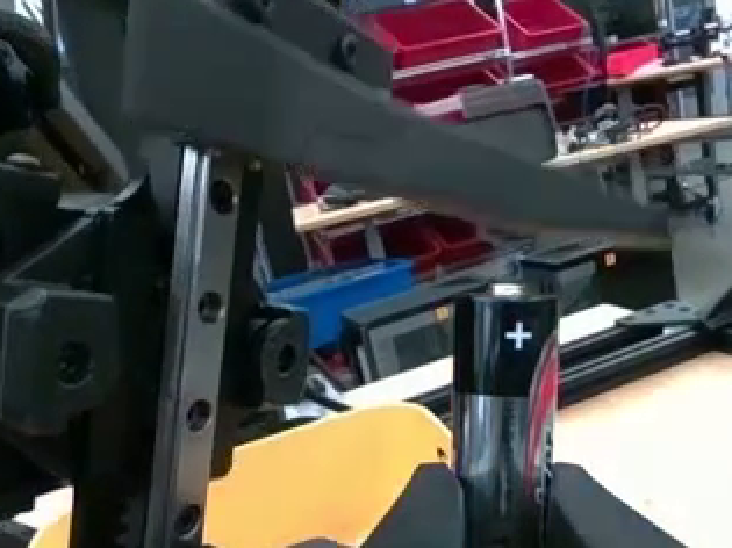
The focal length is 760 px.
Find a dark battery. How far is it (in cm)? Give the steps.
Pixel: (505, 451)
Opposite edges: (457, 470), (550, 472)
Apparent size = √((550 − 457)² + (472 − 470)²) = 93 px
Physical size ≈ 1.2 cm
Depth = focal length × physical size ÷ apparent size = 760 × 1.2 ÷ 93 = 9.8 cm
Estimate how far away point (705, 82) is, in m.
3.692
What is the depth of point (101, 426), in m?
0.127
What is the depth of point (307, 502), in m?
0.421
